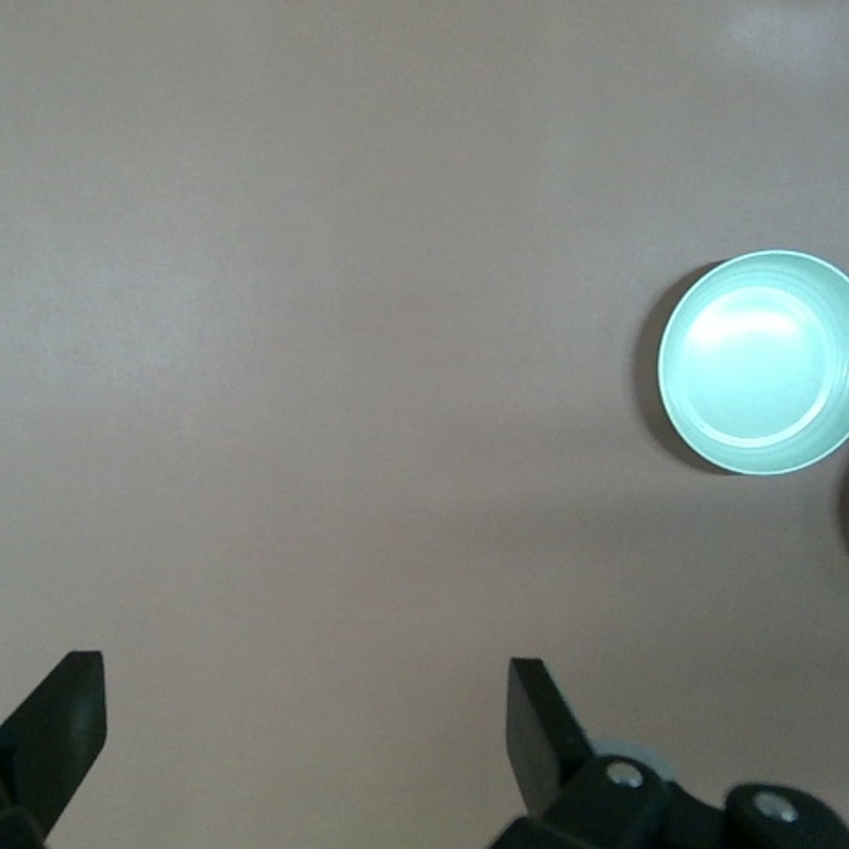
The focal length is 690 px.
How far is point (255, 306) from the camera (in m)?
0.623
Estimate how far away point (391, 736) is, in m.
0.667
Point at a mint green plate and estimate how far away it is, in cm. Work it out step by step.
Location: (772, 354)
Edges: (769, 252), (769, 473)
Apparent span = 473 − 252 = 221 px
Real span ≈ 19.7 cm
Distance from the camera = focal length × real span ÷ apparent span = 690 × 19.7 ÷ 221 = 61.5 cm
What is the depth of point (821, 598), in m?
0.652
